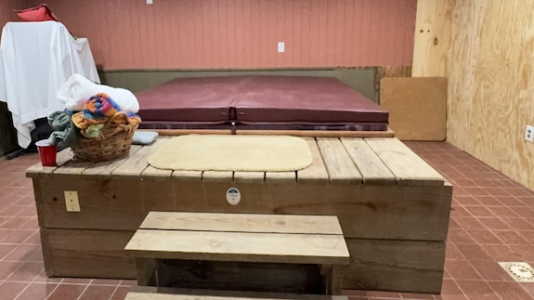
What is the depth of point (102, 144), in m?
2.012
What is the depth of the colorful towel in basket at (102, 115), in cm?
187.5
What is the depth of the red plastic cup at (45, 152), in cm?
199.0
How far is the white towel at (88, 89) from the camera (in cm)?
200.6
